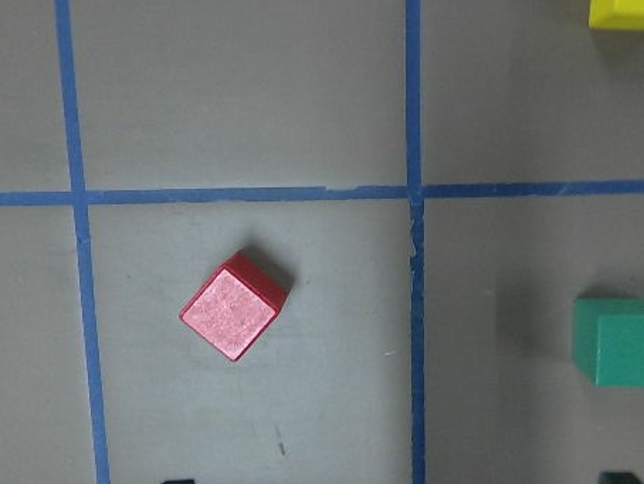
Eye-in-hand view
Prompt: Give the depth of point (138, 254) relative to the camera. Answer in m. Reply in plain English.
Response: It's about 0.452 m away.

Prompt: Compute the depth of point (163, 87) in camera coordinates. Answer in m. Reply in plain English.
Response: Its depth is about 0.430 m.

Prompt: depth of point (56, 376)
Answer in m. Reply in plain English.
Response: Estimated at 0.471 m.

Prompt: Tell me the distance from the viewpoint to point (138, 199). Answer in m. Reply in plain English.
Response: Around 0.445 m.

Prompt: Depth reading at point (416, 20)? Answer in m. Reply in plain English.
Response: 0.414 m from the camera.

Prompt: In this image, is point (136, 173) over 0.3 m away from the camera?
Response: yes

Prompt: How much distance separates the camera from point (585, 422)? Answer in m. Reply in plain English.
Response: Point (585, 422) sits about 0.459 m away.

